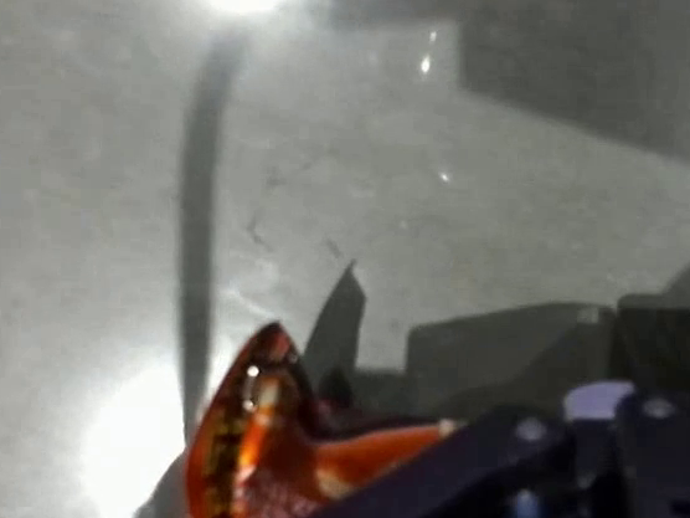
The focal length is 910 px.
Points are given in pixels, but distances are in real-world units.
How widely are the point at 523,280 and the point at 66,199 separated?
0.086 meters

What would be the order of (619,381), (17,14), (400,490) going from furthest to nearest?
(17,14)
(619,381)
(400,490)

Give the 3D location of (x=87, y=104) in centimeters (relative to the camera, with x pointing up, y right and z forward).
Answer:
(2.8, -4.7, 18.0)

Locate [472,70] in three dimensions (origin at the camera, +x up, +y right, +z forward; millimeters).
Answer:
(36, 24, 173)

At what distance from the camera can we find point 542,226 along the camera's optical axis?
0.562 ft

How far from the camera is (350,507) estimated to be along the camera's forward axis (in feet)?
0.341

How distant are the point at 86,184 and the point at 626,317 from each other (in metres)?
0.102

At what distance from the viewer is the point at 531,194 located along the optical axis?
17.2cm

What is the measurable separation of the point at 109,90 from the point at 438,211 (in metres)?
0.065

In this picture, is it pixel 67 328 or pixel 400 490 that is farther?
pixel 67 328

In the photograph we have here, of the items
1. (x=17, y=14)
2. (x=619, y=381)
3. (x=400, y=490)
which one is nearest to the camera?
(x=400, y=490)

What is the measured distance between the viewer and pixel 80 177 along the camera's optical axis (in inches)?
7.07

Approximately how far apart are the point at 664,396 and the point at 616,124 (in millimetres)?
66

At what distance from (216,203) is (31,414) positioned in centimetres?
5.1

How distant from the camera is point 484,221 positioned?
6.79 inches

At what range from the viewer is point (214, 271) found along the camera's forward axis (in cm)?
17.7

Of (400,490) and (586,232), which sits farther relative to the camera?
(586,232)

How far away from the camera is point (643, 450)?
4.33 inches

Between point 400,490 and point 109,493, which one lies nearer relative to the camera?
point 400,490

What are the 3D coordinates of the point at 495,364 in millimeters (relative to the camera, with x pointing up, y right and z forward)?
(-20, 29, 172)

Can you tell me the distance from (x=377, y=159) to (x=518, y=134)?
27 millimetres

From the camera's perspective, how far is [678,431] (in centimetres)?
11.5

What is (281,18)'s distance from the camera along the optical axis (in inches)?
6.96
